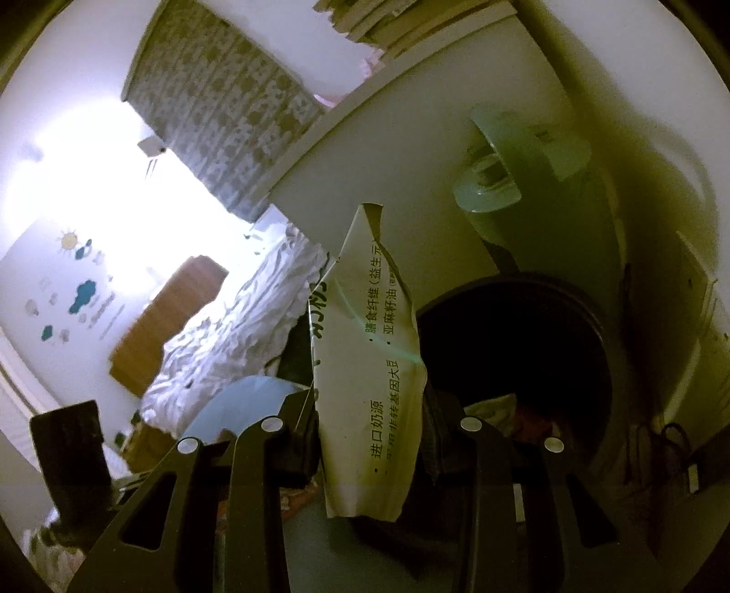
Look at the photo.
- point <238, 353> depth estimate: 77.5 centimetres.
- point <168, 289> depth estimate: 227.2 centimetres.
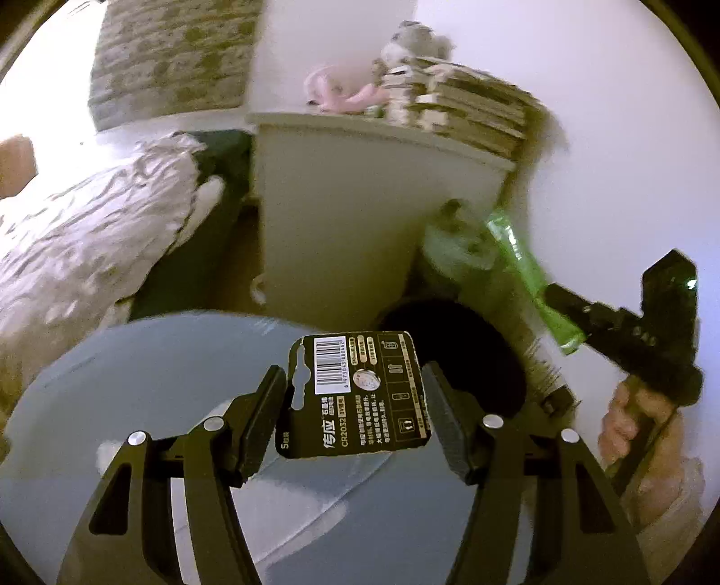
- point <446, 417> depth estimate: 8.4 centimetres.
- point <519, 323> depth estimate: 58.5 centimetres.
